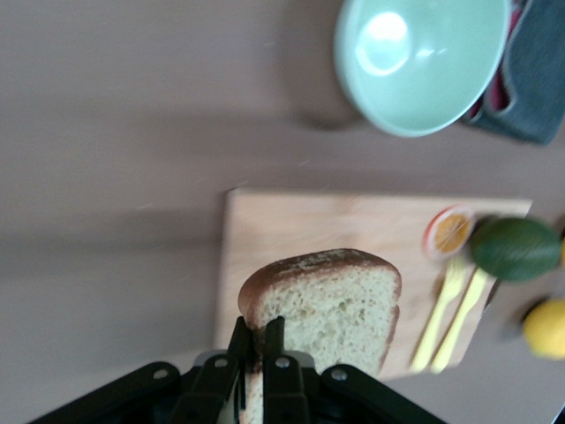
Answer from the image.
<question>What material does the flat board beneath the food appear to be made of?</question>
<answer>The board appears to be made of wood.</answer>
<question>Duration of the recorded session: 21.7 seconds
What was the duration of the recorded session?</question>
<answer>21.7 seconds</answer>
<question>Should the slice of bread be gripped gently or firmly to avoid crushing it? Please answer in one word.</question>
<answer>Gently</answer>
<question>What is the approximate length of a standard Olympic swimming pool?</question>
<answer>A standard Olympic swimming pool is 50 metres long.</answer>
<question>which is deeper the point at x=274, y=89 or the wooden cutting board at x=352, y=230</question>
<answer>wooden cutting board at x=352, y=230</answer>
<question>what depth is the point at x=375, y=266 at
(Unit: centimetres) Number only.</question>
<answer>17.6</answer>
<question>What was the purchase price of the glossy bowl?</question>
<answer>The price of the bowl cannot be determined from the photo.</answer>
